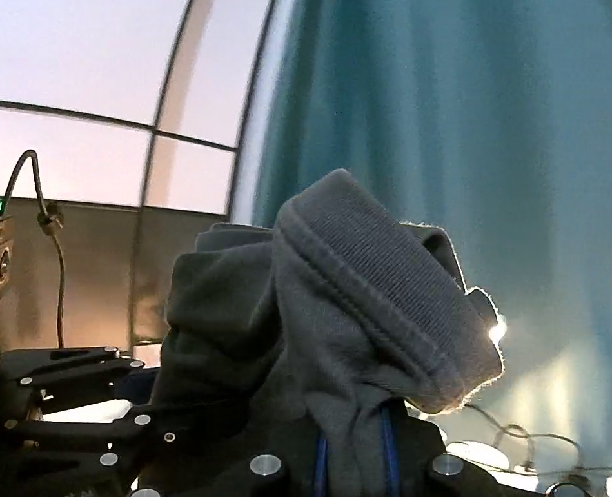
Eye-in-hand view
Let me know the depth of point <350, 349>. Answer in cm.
9.7 centimeters
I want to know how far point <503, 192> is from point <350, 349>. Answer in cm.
49.6 centimeters
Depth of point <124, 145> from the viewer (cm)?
61.6 centimeters
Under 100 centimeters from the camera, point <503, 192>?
yes
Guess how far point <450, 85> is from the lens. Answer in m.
0.560 meters
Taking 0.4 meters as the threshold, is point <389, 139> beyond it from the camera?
yes
